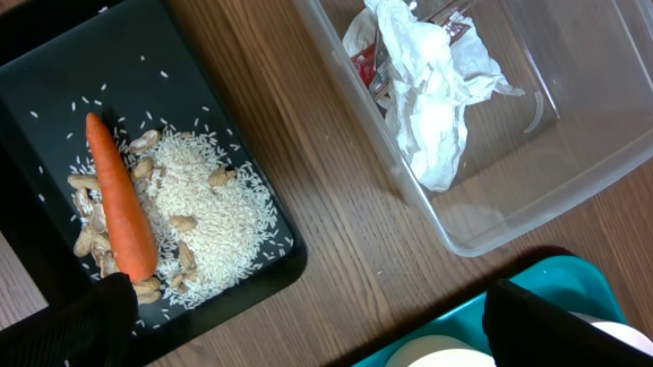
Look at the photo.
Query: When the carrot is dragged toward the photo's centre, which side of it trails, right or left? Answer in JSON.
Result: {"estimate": "left"}
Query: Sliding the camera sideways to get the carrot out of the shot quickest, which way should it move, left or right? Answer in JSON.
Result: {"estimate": "right"}
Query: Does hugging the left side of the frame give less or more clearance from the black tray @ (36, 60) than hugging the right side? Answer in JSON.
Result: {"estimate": "less"}
